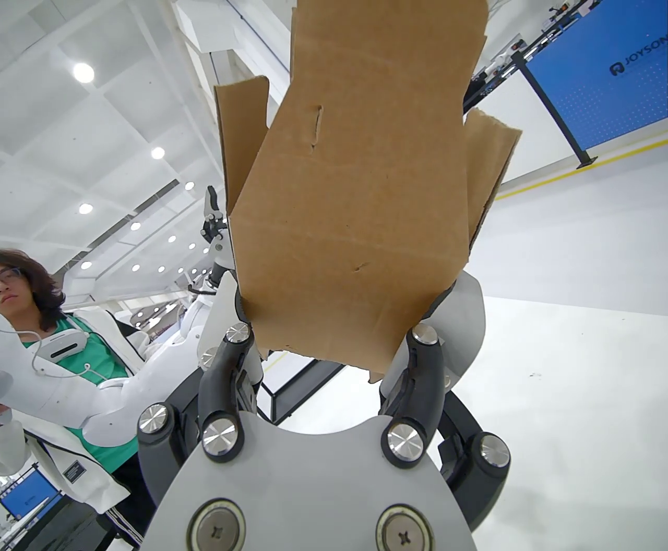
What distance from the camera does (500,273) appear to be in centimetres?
168.2

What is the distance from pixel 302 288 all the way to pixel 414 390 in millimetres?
52

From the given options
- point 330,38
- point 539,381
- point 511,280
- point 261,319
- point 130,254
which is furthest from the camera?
point 130,254

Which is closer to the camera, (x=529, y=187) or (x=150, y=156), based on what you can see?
(x=529, y=187)

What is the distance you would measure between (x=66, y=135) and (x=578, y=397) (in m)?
5.240

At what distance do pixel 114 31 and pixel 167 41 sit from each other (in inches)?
28.56

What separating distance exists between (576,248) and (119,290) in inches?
249.60

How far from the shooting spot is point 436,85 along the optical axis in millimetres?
70

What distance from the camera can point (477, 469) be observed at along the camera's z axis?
0.065 m

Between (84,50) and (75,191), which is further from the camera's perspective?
(75,191)

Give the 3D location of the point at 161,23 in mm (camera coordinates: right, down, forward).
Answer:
(-2280, -3426, 3312)

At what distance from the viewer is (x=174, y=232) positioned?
16.279ft

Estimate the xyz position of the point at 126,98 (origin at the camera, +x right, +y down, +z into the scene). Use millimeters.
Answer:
(-2945, -2501, 3605)

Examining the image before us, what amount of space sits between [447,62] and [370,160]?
0.034 m

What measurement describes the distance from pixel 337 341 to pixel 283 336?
2.5cm

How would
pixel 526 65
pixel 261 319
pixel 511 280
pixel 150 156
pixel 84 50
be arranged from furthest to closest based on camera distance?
pixel 150 156, pixel 84 50, pixel 526 65, pixel 511 280, pixel 261 319

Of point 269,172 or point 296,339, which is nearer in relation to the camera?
point 269,172

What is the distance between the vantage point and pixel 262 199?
0.278ft

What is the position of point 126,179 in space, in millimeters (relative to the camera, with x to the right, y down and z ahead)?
(-3107, -1350, 3897)

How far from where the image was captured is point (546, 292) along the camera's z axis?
124.0 centimetres

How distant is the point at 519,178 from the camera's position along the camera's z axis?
2.613 meters

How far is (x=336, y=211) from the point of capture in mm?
84

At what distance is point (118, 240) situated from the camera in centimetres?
414.0
